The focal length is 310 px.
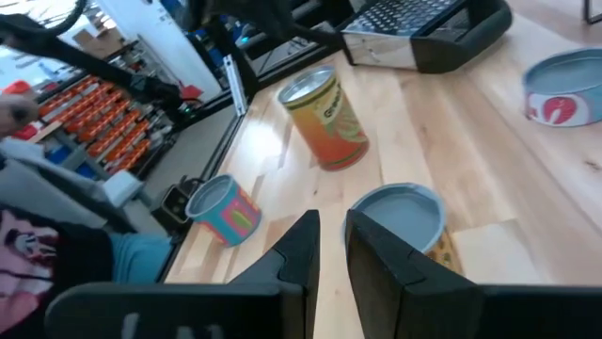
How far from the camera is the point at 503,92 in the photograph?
316 millimetres

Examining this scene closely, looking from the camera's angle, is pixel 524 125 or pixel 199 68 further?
pixel 199 68

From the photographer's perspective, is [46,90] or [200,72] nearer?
[46,90]

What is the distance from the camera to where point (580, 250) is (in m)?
0.181

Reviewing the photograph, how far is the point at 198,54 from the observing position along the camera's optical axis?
4612mm

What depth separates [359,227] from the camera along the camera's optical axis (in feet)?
0.287

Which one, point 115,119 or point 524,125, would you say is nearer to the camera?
point 524,125

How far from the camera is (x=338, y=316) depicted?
22.7 cm

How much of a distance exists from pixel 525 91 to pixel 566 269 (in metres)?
0.157

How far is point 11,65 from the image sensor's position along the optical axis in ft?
10.838

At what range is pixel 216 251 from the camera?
1.176 ft

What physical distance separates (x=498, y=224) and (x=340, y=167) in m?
0.178

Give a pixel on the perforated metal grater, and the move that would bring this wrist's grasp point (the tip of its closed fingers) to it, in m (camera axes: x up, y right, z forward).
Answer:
(413,23), offset (0.231, 0.145, 0.323)

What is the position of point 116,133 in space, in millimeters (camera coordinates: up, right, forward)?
(441, -2183, 3486)

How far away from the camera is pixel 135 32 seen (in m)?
4.276

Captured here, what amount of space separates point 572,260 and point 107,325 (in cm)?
23.5

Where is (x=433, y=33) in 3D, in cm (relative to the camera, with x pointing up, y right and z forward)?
(19.1, 17.7, 41.7)

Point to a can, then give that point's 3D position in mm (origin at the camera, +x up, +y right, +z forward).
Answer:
[403, 216], at (-29, 63, 196)

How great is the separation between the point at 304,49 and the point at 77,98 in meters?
3.590
